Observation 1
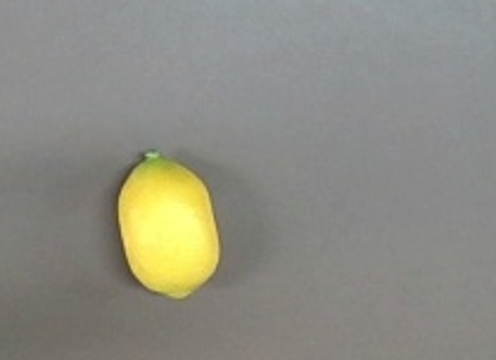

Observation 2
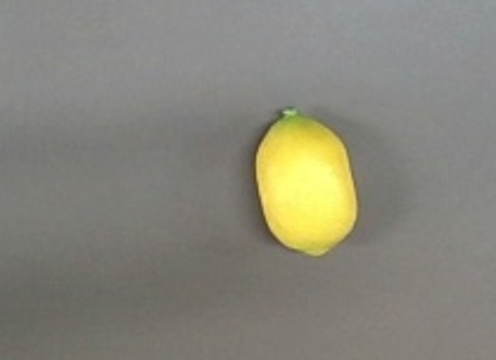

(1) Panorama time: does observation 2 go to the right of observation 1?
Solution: No.
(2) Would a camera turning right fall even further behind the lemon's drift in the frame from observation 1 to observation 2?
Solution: No.
